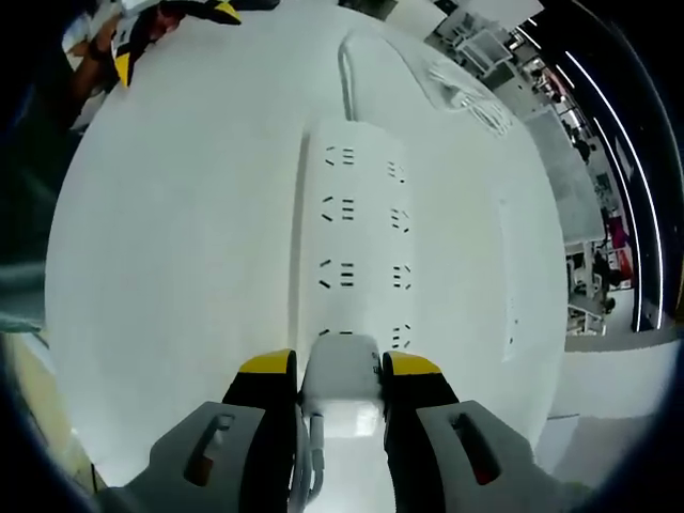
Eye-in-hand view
| camera depth of the white charger located at [341, 398] (mm) | 75 |
| the power strip located at [358, 230] distance from pixel [470, 164] (mm) | 254 |
| less depth (the power strip located at [358, 230] vs pixel [455, 308]) | power strip located at [358, 230] |
| pixel [470, 164] camera range (mm) | 283 |
| distance camera to pixel [266, 166] (mm) | 167 |
| sensor-to-pixel [420, 249] distance (mm) | 211 |
| pixel [399, 203] distance from lens (mm) | 176 |
